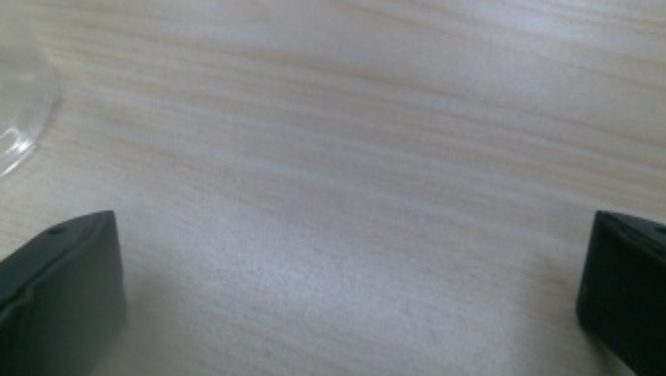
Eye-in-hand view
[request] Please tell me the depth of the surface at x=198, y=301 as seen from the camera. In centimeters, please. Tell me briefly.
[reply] The depth of the surface at x=198, y=301 is 10.0 centimeters.
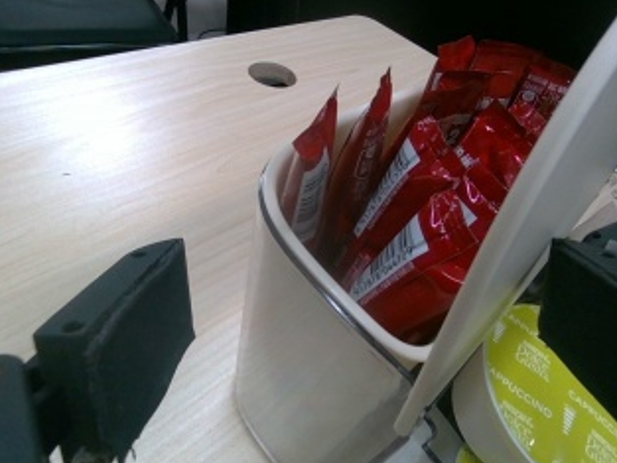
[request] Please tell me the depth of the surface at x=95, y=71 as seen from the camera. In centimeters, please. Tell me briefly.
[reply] The depth of the surface at x=95, y=71 is 36.9 centimeters.
